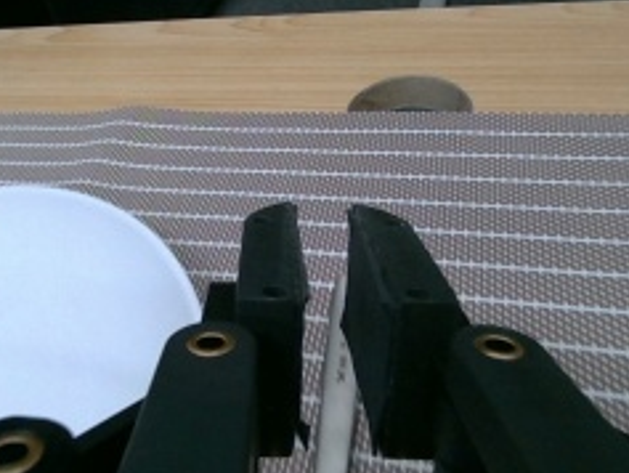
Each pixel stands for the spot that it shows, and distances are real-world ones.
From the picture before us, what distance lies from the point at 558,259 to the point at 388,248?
10.8cm

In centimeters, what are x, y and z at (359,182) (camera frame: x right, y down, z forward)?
(1.6, -2.0, 21.3)

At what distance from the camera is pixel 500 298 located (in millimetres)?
172

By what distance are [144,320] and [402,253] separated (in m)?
0.105

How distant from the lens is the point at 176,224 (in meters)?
0.210

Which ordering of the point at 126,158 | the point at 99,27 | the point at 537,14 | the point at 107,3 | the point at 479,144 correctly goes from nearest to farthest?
the point at 479,144, the point at 126,158, the point at 537,14, the point at 99,27, the point at 107,3

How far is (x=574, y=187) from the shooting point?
0.197 metres

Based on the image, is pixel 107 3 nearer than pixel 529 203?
No

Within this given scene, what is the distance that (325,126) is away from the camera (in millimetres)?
237

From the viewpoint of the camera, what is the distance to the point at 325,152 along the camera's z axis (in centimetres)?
22.6

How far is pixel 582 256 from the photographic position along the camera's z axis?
0.586 ft

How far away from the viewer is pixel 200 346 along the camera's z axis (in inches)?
2.74

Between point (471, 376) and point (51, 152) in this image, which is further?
point (51, 152)

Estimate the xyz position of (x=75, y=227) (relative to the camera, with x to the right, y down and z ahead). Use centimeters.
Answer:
(-8.3, -0.3, 19.4)

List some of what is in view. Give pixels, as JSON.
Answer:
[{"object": "thin metal handle", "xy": [327, 426]}]

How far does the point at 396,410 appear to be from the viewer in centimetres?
7.8

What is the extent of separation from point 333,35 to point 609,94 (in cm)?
12.8

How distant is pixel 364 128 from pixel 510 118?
56mm
